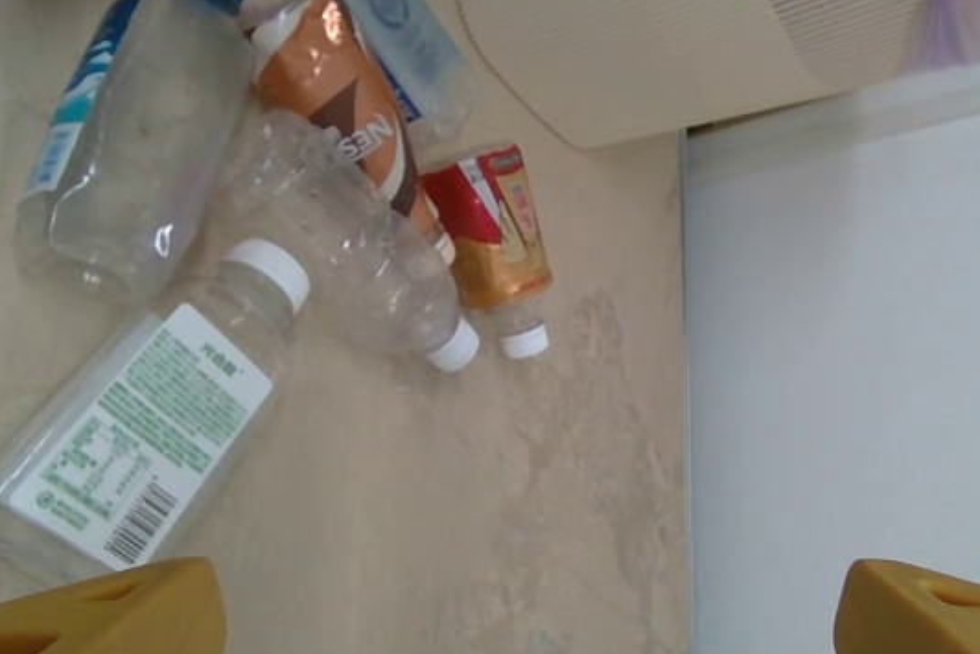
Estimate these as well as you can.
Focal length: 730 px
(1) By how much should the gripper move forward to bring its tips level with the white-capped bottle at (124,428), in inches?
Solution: The white-capped bottle at (124,428) is 5.8 inches ahead.
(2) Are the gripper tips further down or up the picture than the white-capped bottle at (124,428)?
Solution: In the picture, the gripper tips appear further down.
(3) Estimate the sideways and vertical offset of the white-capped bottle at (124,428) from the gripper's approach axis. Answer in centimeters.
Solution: Shift 14.8 centimeters to the left and 7.7 centimeters down.
